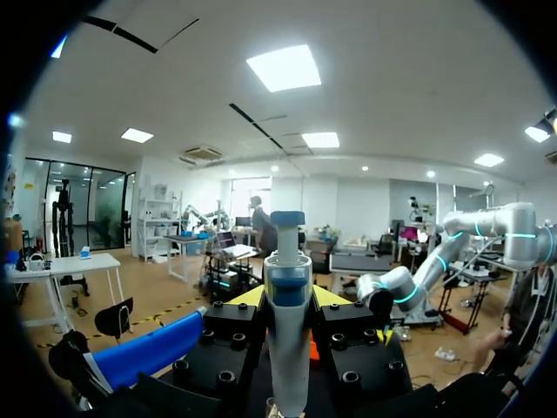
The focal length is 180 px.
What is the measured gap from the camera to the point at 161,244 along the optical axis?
3.806m

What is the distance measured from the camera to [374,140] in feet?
9.274

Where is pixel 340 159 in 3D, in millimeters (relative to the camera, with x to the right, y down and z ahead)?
(1158, -1281, 3804)

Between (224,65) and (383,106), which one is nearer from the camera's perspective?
(224,65)

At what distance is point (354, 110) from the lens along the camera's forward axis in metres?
2.024

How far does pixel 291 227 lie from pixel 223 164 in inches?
191.31

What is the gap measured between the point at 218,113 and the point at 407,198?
203.66 inches

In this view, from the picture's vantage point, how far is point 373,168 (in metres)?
4.059

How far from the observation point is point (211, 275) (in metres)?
2.130

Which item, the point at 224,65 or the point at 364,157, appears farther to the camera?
the point at 364,157

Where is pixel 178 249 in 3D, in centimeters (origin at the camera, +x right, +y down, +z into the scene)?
(-302.0, 86.6, 444.4)

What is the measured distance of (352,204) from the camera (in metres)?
5.004

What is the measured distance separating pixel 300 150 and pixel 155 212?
3.791 metres

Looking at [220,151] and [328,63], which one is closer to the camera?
[328,63]

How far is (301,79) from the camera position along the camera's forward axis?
147.0 centimetres

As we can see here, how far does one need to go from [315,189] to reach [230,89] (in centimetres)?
396.9

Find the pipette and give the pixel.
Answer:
(289, 349)

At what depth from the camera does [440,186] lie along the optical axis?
421.3 cm
